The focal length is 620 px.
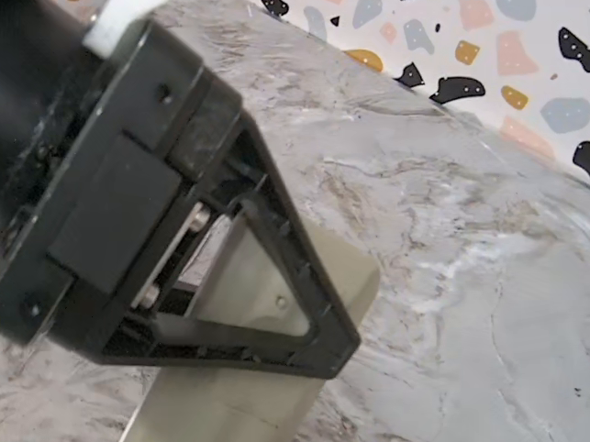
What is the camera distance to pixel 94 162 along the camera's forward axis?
4.39 inches

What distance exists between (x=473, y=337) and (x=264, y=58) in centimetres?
37.2

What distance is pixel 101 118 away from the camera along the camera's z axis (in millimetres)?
110

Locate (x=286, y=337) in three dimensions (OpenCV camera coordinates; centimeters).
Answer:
(-0.4, 3.1, 17.7)

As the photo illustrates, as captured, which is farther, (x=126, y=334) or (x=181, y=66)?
(x=126, y=334)

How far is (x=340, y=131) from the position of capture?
0.618 metres

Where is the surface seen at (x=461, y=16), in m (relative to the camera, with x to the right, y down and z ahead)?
(0.149, -0.182, 0.692)

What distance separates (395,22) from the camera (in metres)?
0.736

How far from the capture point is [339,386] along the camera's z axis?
398mm

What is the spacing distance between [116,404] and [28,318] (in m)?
0.251

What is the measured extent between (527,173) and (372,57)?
22.3 cm

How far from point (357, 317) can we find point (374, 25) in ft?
1.988

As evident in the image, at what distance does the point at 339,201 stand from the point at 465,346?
5.88 inches

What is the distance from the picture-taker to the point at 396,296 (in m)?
0.471

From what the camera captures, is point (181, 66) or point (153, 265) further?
point (153, 265)

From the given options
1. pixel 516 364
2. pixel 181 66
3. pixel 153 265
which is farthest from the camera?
pixel 516 364

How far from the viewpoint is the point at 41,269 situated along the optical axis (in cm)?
11.1

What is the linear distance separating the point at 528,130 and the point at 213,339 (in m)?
0.591

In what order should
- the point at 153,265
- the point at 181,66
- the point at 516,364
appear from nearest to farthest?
the point at 181,66 < the point at 153,265 < the point at 516,364

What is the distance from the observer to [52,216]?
0.361ft

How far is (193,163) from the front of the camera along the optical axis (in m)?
0.132

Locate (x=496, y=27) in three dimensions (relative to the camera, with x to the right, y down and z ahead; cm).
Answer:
(17.6, -16.6, 67.8)
